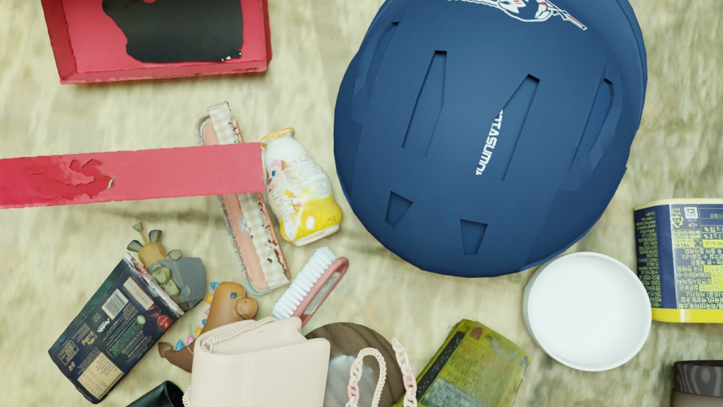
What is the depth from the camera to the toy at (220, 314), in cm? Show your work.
Edge pixels: (170, 363), (246, 291)
Actual span parallel to the image plane: about 10.0 cm
Span in the image = sqrt((246 - 170)^2 + (363 - 291)^2) = 105 px
Focal length: about 660 px
Depth = focal length * actual span / span in the image = 660 * 10.0 / 105 = 62.9 cm
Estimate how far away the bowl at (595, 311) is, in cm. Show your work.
Edge pixels: (522, 311), (651, 311)
Actual span parallel to the image plane: about 11.8 cm
Span in the image = 651 - 522 = 129 px
Depth = focal length * actual span / span in the image = 660 * 11.8 / 129 = 60.4 cm
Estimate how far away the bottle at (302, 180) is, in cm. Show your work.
Edge pixels: (274, 131), (318, 240)
Actual span parallel to the image plane: about 11.0 cm
Span in the image = sqrt((318 - 274)^2 + (240 - 131)^2) = 118 px
Depth = focal length * actual span / span in the image = 660 * 11.0 / 118 = 61.5 cm
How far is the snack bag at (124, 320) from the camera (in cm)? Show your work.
Edge pixels: (154, 281), (67, 378)
Actual span parallel to the image plane: about 12.1 cm
Span in the image = sqrt((154 - 67)^2 + (378 - 281)^2) = 130 px
Depth = focal length * actual span / span in the image = 660 * 12.1 / 130 = 61.4 cm
